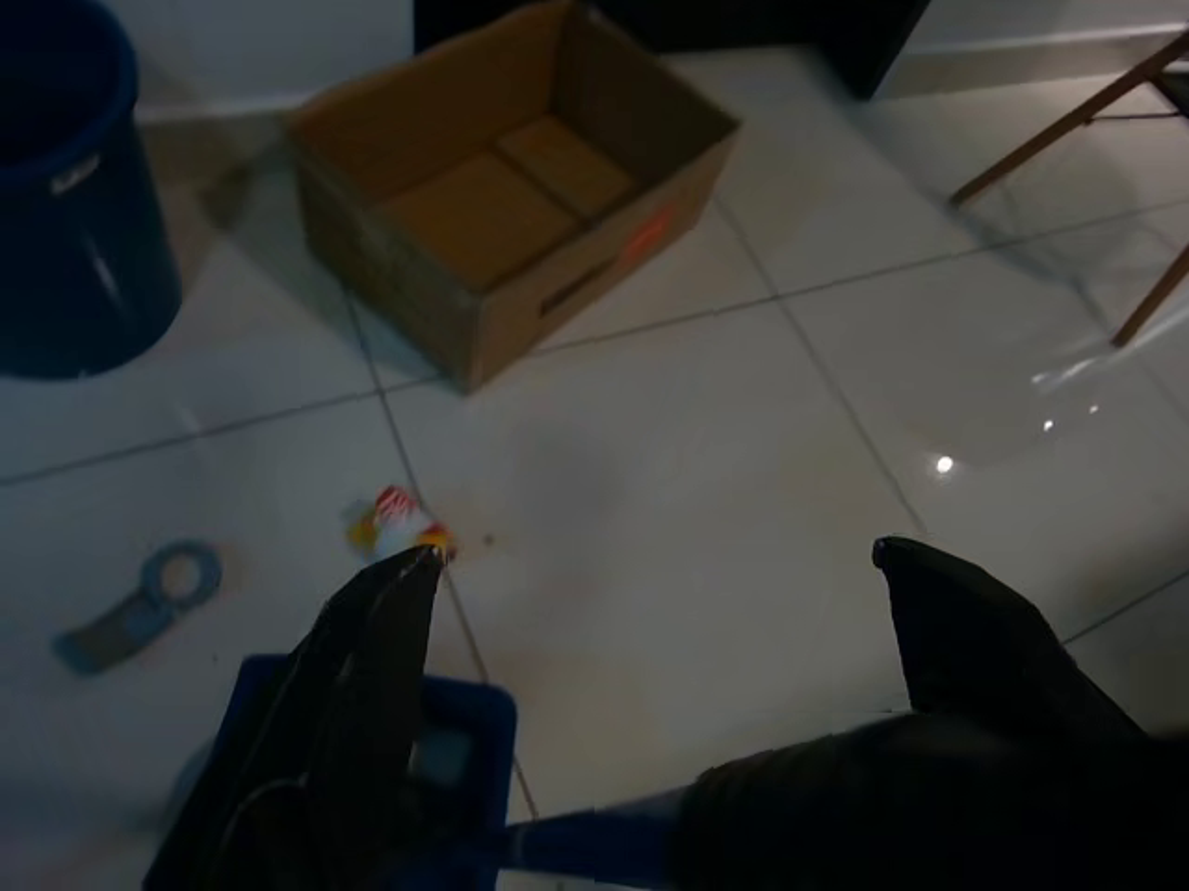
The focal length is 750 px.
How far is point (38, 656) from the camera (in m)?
0.68
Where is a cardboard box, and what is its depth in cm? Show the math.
Position in the image: (526, 167)
Endpoints: (346, 281), (647, 54)
Apparent span = sqrt((647 - 346)^2 + (281 - 54)^2) = 377 px
Physical span ≈ 48.1 cm
Distance = focal length * physical span / apparent span = 750 * 48.1 / 377 = 95.7 cm
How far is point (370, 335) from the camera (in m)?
0.90
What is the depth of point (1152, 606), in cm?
96.8
